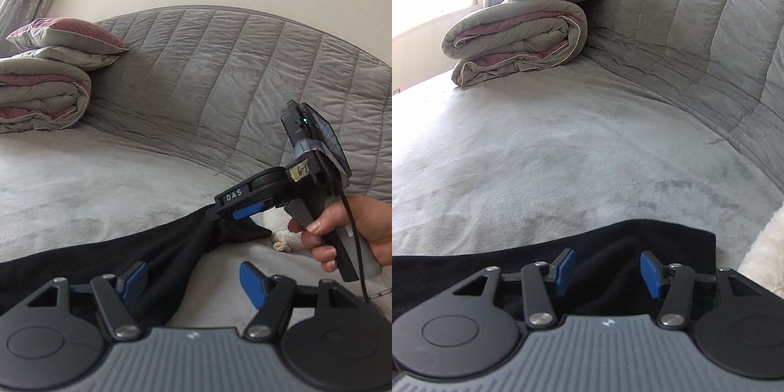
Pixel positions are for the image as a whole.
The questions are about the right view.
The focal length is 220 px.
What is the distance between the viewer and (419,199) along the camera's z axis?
25.9 centimetres

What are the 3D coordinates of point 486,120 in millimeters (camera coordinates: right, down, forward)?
(-209, -152, 404)

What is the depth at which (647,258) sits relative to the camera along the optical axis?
11.6 cm

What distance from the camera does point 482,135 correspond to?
36.0 centimetres

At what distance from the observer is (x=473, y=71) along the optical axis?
605mm

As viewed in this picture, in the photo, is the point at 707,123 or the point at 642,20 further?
the point at 642,20

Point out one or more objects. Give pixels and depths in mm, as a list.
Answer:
- black garment (454, 271): 188 mm

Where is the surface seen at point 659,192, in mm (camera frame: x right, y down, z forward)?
(82, -4, 251)

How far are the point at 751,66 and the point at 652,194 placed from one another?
0.998ft

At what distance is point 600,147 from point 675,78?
0.268m

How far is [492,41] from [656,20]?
50.8cm

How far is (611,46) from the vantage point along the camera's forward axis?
2.018ft

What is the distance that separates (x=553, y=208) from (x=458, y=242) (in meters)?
0.116

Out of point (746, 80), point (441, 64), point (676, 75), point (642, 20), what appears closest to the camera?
point (746, 80)

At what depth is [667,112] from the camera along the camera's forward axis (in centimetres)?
36.7

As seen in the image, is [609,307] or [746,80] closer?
[609,307]

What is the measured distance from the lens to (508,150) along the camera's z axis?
1.060 ft

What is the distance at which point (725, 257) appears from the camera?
0.622ft
